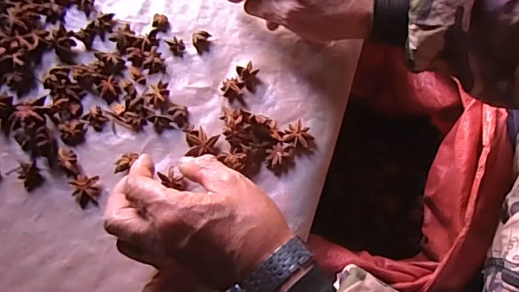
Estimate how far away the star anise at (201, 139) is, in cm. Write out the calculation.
Edges: (185, 135), (220, 135)
True size ≈ 3.2 cm
Apparent size = 220 - 185 = 35 px
Focal length ≈ 450 px
Depth = focal length · true size / apparent size = 450 · 3.2 / 35 = 41.1 cm
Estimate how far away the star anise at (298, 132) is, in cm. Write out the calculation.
Edges: (288, 125), (313, 141)
True size ≈ 2.7 cm
Apparent size = √((313 - 288)² + (141 - 125)²) = 30 px
Depth = focal length · true size / apparent size = 450 · 2.7 / 30 = 40.5 cm
